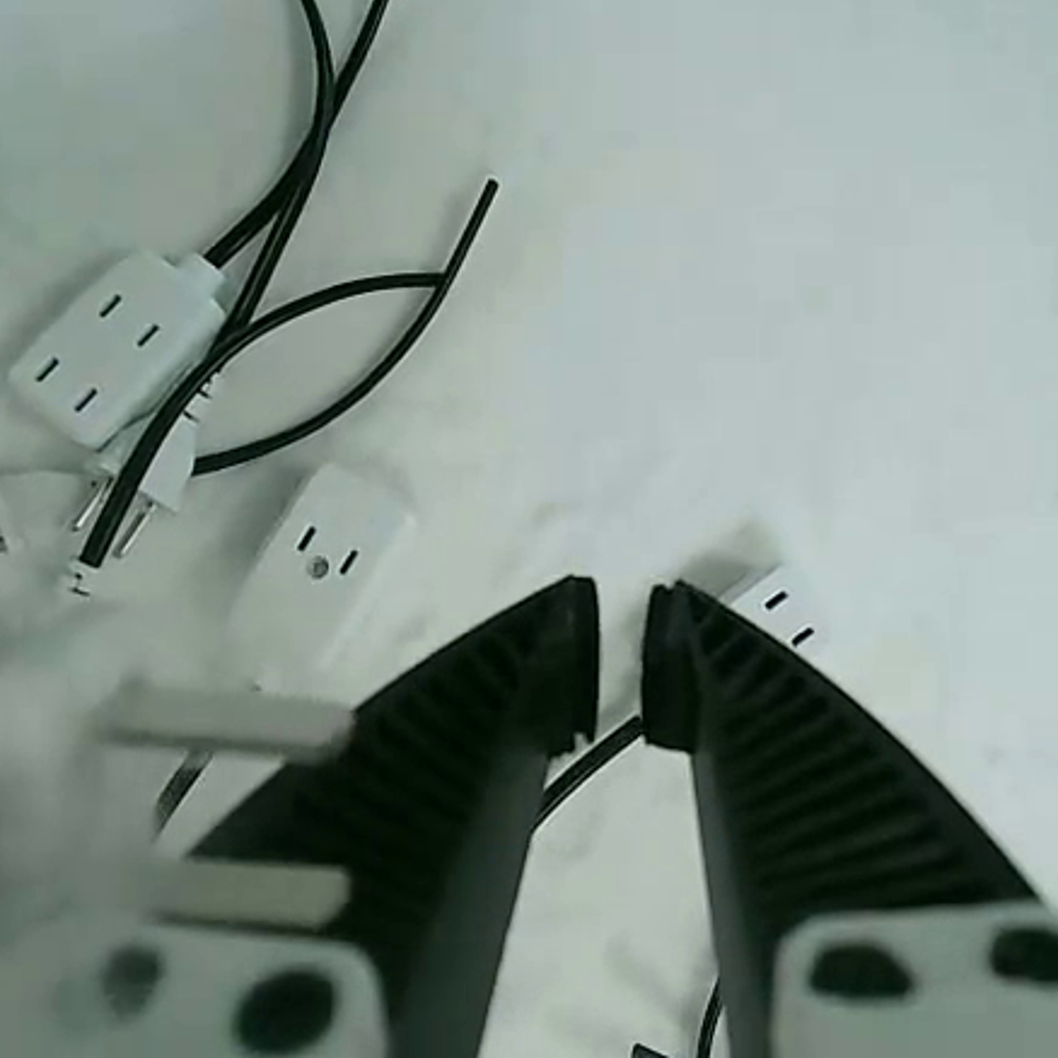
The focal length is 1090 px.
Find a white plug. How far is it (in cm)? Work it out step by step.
Location: (148, 315)
Edges: (46, 418), (203, 261)
Size in pixels = sqrt((203 - 46)^2 + (418 - 261)^2) = 222 px
Real size: about 5.7 cm
Depth = focal length * real size / size in pixels = 1090 * 5.7 / 222 = 28.0 cm
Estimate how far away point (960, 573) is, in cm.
32.3
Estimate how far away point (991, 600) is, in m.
0.323
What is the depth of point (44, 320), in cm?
28.4
